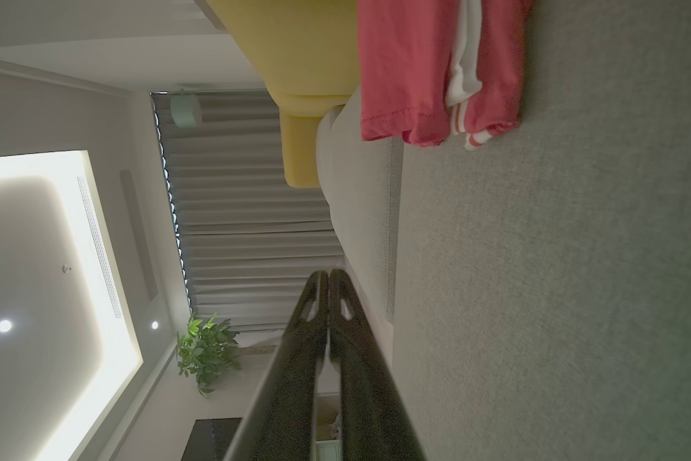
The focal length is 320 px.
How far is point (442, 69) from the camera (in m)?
0.166
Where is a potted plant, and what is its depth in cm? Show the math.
Location: (206, 344)
Edges: (206, 321), (210, 391)
Apparent size = sqrt((210 - 206)**2 + (391 - 321)**2) = 70 px
Real size ~ 73.9 cm
Distance from the camera = focal length * real size / apparent size = 320 * 73.9 / 70 = 337.8 cm
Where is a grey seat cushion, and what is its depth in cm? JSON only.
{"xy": [358, 165], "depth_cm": 68.3}
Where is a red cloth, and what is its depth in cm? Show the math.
Location: (493, 109)
Edges: (476, 68), (523, 74)
Apparent size = sqrt((523 - 476)**2 + (74 - 68)**2) = 47 px
Real size ~ 2.2 cm
Distance from the camera = focal length * real size / apparent size = 320 * 2.2 / 47 = 15.0 cm
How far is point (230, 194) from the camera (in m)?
3.653
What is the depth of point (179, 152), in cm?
347.1
